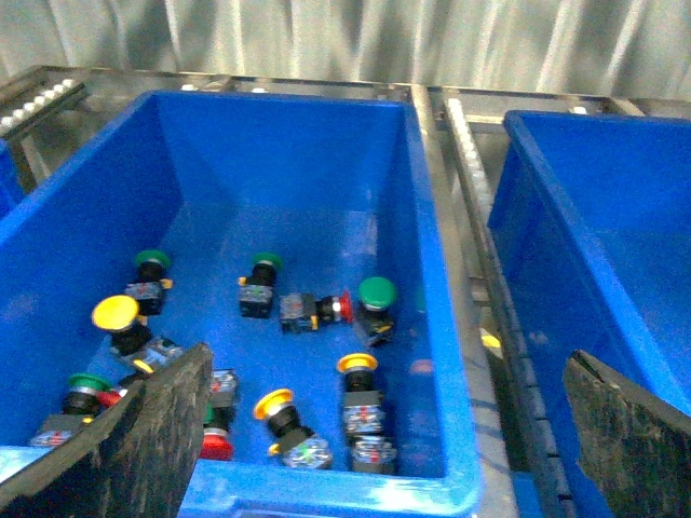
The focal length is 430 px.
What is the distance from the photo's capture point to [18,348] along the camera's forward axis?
0.346 meters

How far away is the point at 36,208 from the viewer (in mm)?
359

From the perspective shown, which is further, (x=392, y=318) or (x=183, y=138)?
(x=183, y=138)

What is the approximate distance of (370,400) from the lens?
1.229 ft

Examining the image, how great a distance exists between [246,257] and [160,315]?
0.139m

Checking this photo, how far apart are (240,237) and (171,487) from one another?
0.548 m

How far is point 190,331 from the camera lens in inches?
18.44

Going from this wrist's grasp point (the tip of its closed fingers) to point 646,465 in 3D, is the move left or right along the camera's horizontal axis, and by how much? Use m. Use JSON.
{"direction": "right", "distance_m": 0.045}

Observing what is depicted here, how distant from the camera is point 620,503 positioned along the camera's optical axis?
84 mm

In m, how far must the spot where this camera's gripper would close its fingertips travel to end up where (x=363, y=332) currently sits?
0.379

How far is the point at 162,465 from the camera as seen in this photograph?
0.256 feet

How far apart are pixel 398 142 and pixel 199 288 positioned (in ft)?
1.056

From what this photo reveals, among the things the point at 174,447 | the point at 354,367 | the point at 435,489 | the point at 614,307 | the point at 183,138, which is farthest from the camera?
the point at 183,138

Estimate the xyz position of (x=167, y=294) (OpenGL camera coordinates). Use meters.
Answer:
(-0.211, -0.034, -0.513)

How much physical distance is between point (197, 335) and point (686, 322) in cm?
58.5

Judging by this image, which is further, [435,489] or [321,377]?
[321,377]

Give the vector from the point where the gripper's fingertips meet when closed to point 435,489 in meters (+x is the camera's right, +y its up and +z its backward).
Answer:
(0.033, -0.081, -0.095)

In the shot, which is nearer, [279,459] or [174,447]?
[174,447]

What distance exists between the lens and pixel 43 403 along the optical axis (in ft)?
1.216

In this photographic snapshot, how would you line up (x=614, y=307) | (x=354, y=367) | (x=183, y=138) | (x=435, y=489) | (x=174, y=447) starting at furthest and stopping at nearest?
(x=183, y=138) > (x=354, y=367) > (x=614, y=307) > (x=435, y=489) > (x=174, y=447)

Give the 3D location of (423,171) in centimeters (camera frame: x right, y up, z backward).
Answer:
(8.8, 10.6, -48.2)

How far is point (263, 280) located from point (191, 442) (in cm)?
41.8

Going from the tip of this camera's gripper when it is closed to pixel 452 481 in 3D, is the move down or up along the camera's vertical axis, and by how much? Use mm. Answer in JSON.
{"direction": "down", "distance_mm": 79}

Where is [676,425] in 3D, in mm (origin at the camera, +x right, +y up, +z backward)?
(58, -28, -75)

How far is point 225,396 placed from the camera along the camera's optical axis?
0.379 meters

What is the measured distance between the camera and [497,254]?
553 mm

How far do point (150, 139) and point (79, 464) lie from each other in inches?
22.66
